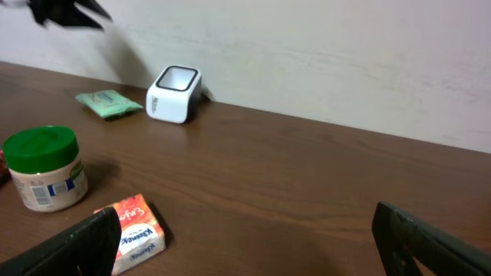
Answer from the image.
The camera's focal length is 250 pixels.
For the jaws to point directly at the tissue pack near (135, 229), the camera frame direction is down.
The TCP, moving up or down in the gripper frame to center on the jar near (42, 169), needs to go 6 cm down.
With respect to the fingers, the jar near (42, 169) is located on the left.
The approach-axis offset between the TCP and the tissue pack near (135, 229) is 11 cm.
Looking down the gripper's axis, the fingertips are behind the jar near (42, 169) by 14 cm.
